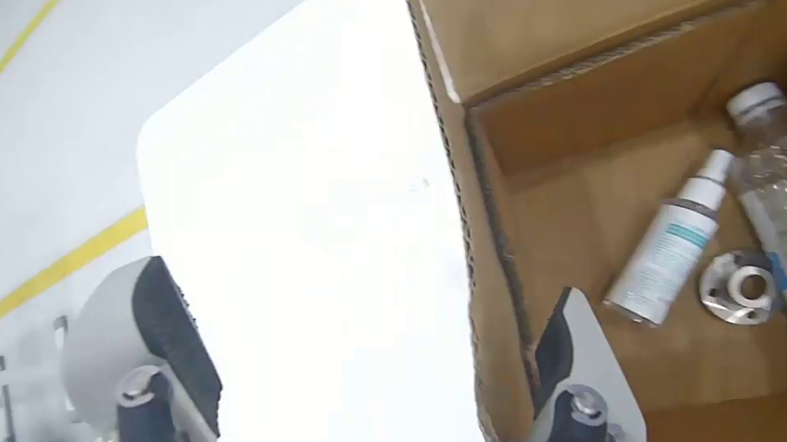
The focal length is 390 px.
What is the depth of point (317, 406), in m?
0.44
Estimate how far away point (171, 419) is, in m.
0.07
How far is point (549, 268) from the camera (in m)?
0.34
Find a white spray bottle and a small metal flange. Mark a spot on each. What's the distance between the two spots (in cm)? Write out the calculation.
White spray bottle: at (667, 247), depth ≈ 27.4 cm
Small metal flange: at (741, 288), depth ≈ 27.7 cm
Offset in the image plane ≈ 7.0 cm
Depth offset = 27.7 − 27.4 = 0.3 cm
Total distance = √(offset in the image plane² + depth offset²) = √(7.0² + 0.3²) = 7.0 cm
